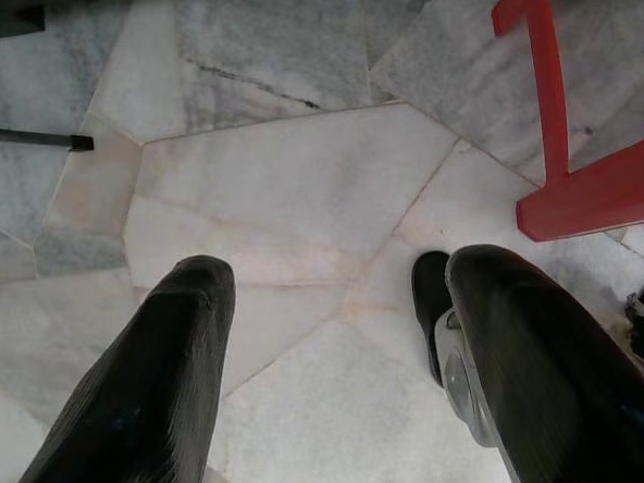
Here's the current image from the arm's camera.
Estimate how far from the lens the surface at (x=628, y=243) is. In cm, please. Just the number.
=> 60.8
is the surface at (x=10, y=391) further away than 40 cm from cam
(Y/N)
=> Y
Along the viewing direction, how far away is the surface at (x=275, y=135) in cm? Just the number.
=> 67.7
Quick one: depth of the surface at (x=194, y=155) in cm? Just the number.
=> 69.9
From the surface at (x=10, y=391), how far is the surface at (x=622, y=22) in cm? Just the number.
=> 111.8
